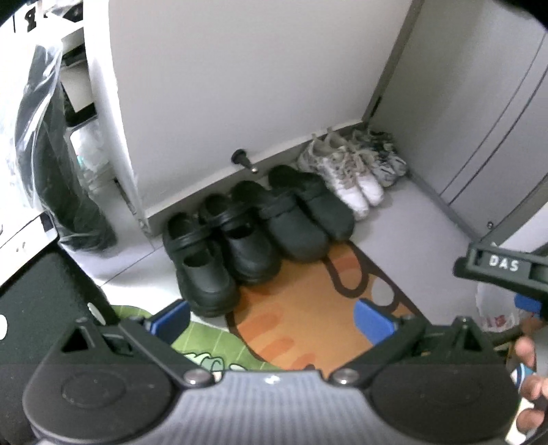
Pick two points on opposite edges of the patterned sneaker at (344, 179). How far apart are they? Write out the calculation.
True span ~ 22.3 cm
Edge pixels: (307, 146), (365, 198)
Apparent span = sqrt((365 - 307)**2 + (198 - 146)**2) = 78 px
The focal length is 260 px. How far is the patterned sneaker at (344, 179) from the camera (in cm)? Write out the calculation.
Distance from the camera = focal length * true span / apparent span = 260 * 22.3 / 78 = 74.3 cm
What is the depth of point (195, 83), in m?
0.351
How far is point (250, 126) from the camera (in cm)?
53.4
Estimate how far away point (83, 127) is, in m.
0.481
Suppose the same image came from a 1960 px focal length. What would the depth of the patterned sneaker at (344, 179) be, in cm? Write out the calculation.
Distance from the camera = focal length * true span / apparent span = 1960 * 22.3 / 78 = 560.4 cm
